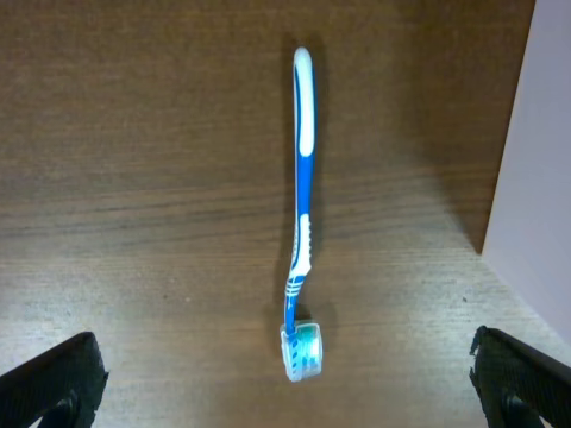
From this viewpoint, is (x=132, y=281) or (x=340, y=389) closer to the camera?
(x=132, y=281)

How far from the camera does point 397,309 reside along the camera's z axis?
24.0 centimetres

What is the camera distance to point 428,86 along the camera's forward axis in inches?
7.48

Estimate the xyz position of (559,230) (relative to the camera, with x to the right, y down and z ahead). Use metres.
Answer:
(0.114, 0.007, 0.157)

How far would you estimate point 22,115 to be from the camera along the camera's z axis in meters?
0.19

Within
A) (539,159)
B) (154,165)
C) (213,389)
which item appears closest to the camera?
(539,159)

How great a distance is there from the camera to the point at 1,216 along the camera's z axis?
0.21 m

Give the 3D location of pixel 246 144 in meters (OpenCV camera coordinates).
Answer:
(-0.020, -0.036, 0.200)

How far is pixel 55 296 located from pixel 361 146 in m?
0.20

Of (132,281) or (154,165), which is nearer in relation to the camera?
(154,165)

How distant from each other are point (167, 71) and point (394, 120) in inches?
4.52

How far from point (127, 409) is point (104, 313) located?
8.2 cm

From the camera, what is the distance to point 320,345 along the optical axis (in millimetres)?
238

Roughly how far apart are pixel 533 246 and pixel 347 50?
0.13 m

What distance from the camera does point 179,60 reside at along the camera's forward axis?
184 millimetres

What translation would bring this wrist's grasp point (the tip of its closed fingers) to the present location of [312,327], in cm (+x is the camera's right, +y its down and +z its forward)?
(1.5, 3.5, 13.9)

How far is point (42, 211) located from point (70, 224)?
1.6 centimetres

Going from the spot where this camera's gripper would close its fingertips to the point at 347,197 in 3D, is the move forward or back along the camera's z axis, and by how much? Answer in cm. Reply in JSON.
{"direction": "forward", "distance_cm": 11.6}

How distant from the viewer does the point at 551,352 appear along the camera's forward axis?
25.5cm

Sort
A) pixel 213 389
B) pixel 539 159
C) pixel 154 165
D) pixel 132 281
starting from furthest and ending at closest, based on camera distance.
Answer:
1. pixel 213 389
2. pixel 132 281
3. pixel 154 165
4. pixel 539 159

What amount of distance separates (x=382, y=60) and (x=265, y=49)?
5.6 cm

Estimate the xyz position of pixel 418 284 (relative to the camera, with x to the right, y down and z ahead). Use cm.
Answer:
(8.1, 4.3, 23.3)

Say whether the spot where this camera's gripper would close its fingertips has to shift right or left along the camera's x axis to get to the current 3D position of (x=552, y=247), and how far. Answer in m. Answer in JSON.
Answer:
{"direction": "right", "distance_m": 0.114}

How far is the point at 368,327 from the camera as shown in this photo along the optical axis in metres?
0.24

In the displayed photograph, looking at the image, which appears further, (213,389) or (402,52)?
(213,389)

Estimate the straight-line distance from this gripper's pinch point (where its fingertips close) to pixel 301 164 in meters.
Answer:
0.12

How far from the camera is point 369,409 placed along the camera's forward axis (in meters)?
0.27
